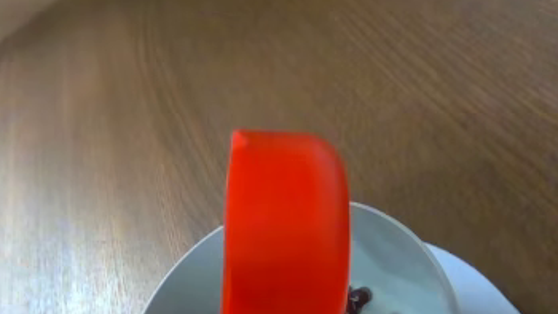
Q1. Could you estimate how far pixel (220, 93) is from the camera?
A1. 0.45 meters

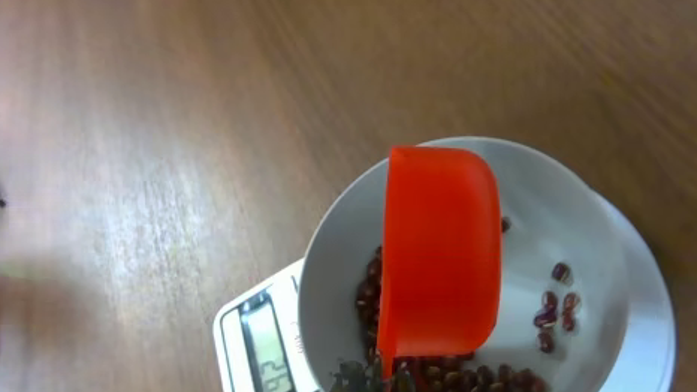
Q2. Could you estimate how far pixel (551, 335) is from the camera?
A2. 0.19 meters

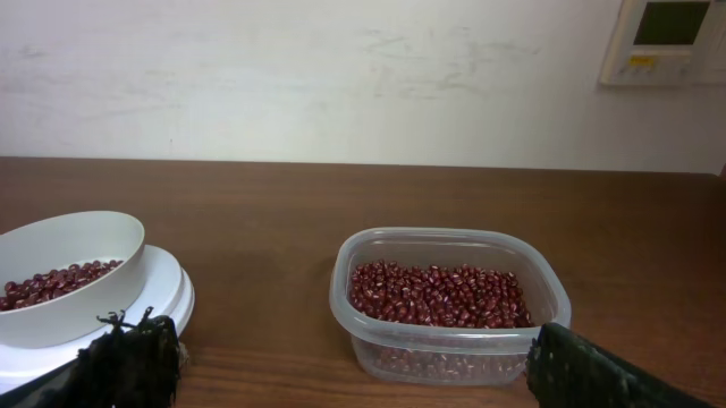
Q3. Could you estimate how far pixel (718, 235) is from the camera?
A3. 0.45 meters

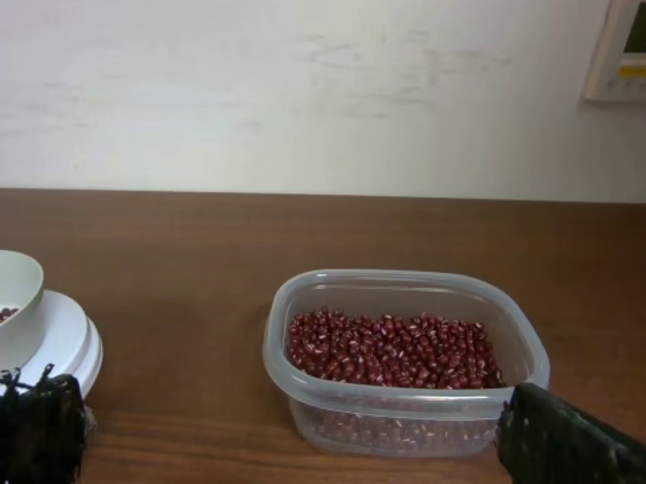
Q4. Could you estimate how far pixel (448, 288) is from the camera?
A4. 0.31 meters

